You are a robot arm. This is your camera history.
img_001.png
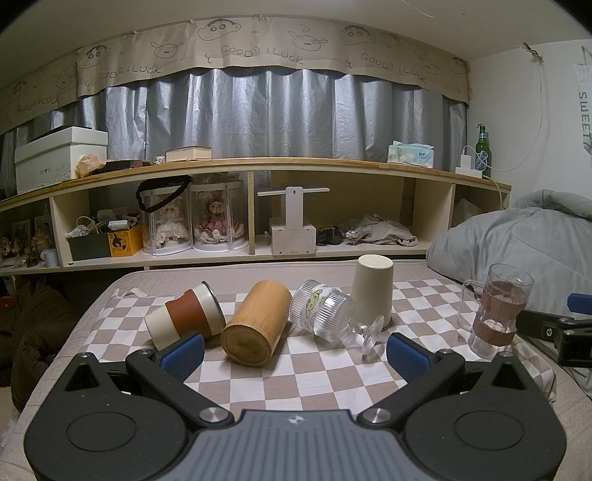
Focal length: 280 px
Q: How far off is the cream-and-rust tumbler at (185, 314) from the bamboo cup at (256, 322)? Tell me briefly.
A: Around 10.0 cm.
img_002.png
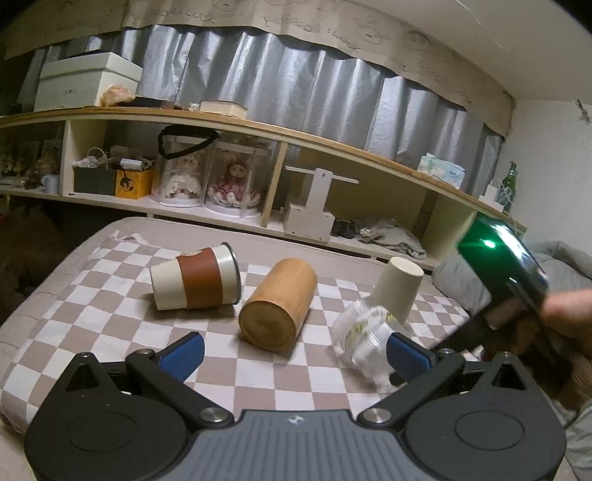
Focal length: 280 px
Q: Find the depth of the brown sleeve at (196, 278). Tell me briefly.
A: The brown sleeve at (196, 278) sits about 30.2 cm away.
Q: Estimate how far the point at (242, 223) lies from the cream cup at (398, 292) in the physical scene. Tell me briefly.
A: 50.0 cm
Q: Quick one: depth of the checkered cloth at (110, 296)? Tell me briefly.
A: Maybe 29.9 cm.
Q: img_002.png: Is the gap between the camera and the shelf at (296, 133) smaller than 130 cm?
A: Yes.
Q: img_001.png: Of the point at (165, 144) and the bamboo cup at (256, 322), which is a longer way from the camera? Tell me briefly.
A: That would be the point at (165, 144).
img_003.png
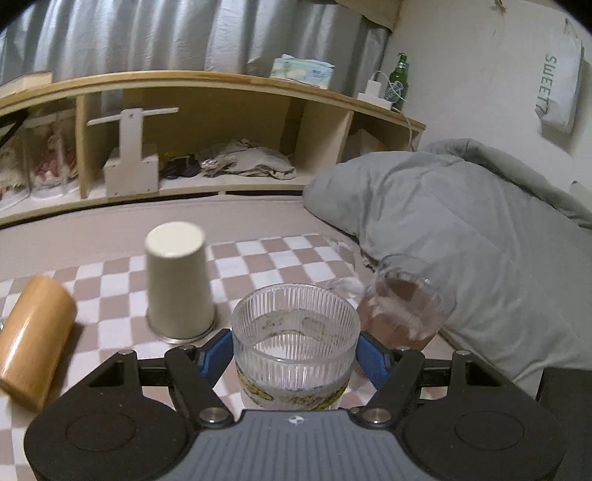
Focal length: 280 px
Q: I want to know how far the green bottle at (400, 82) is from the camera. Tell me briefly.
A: Roughly 79.5 cm.
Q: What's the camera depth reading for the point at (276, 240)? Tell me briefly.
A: I'd estimate 43.2 cm.
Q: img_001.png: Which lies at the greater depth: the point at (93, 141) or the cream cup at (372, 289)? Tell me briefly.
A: The point at (93, 141), it's more distant.
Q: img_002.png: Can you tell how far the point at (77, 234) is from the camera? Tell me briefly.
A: 72.0 cm or so.
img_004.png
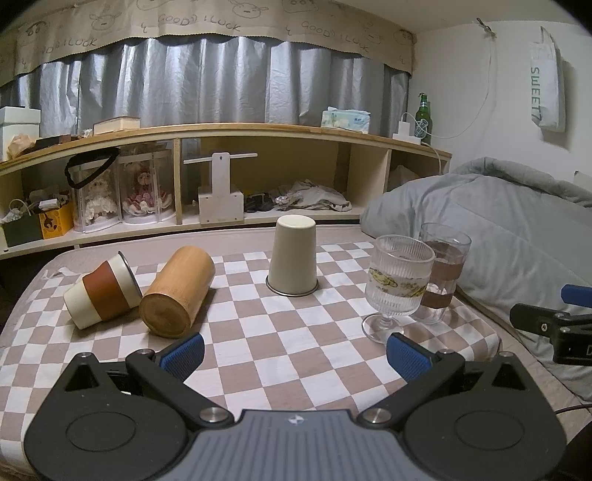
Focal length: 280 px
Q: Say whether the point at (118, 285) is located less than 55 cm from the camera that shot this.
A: Yes.
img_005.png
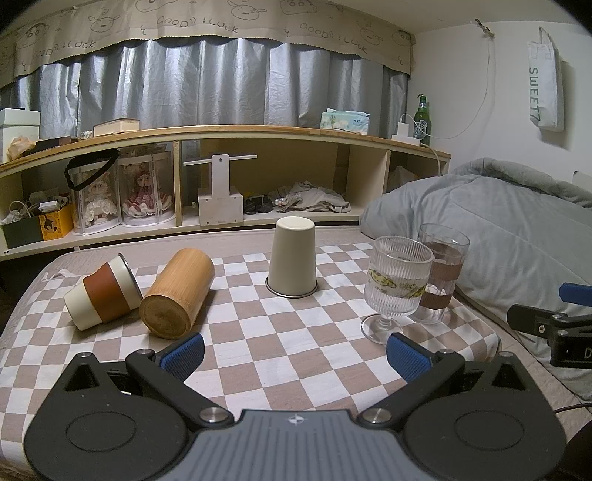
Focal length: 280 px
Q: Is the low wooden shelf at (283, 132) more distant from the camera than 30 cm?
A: Yes.
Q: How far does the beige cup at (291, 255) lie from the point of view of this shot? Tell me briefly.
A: Looks like 38.4 cm.
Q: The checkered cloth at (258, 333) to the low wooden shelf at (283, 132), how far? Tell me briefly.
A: The distance is about 59.6 cm.
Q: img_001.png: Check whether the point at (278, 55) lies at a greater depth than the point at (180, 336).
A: Yes.
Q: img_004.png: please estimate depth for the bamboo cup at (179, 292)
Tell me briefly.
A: It's 29.1 cm away.
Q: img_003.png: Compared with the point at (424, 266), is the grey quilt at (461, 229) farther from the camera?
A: Yes.
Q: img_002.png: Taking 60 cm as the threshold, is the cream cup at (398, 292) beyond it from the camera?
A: No.
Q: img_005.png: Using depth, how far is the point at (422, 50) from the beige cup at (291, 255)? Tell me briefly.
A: They're about 130.9 cm apart.
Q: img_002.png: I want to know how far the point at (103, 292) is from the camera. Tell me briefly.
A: Its depth is about 29.9 cm.
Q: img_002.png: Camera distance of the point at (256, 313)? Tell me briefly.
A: Roughly 29.0 cm from the viewpoint.
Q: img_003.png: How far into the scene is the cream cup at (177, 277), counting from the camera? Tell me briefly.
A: 22.1 cm, roughly.
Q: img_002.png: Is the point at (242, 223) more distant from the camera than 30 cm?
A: Yes.
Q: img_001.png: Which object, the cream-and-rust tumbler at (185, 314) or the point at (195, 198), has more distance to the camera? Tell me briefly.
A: The point at (195, 198) is further away.
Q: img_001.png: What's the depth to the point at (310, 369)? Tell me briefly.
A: Somewhere near 33.4 cm.
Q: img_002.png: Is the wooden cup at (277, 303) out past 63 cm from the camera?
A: No.
